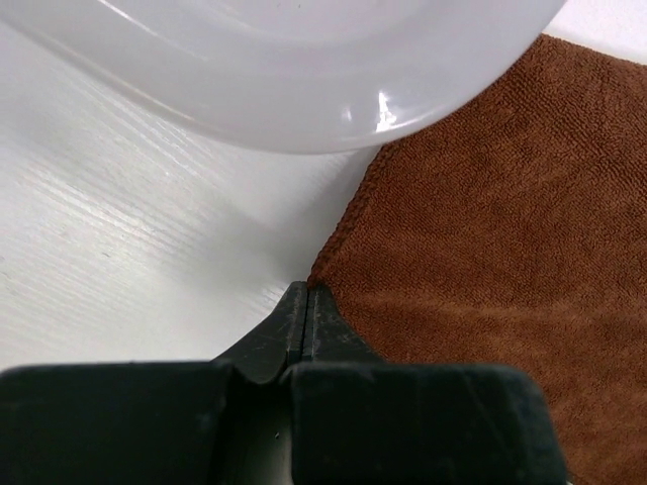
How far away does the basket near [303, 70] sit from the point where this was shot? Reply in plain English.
The camera depth at the basket near [303, 70] is 0.139m.
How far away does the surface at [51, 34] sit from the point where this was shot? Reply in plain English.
The camera depth at the surface at [51, 34] is 0.126m.
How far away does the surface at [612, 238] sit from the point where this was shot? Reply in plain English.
The camera depth at the surface at [612, 238] is 0.179m.
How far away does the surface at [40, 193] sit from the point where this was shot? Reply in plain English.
The camera depth at the surface at [40, 193] is 0.142m.
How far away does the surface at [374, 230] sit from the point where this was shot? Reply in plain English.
The camera depth at the surface at [374, 230] is 0.163m.
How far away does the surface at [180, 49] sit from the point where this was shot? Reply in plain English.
The camera depth at the surface at [180, 49] is 0.132m.
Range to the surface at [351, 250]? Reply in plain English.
The surface at [351, 250] appears at a camera distance of 0.164m.
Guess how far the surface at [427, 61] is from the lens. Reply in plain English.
The distance between the camera and the surface at [427, 61] comes out to 0.139m.
